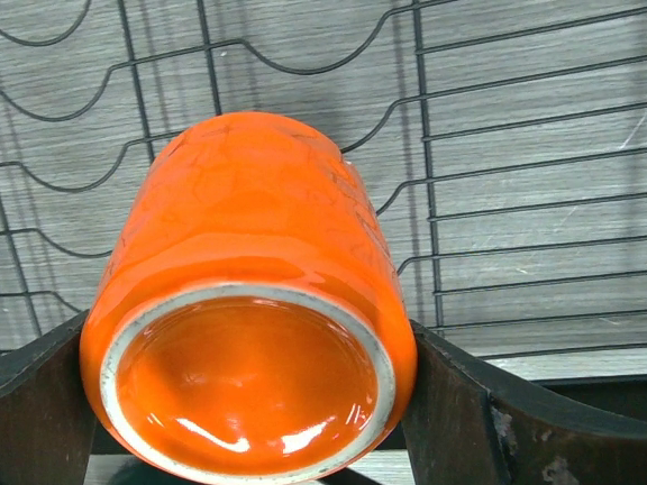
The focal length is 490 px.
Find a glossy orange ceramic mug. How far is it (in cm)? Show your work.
Position in the image: (249, 350)
Opposite edges: (115, 247), (414, 372)
Apparent size = sqrt((414 - 115)^2 + (372 - 247)^2) = 324 px
Actual size ≈ 7.6 cm
Depth = focal length * actual size / apparent size = 490 * 7.6 / 324 = 11.5 cm
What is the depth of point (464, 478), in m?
0.094
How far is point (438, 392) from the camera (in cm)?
10.7
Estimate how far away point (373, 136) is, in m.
0.224
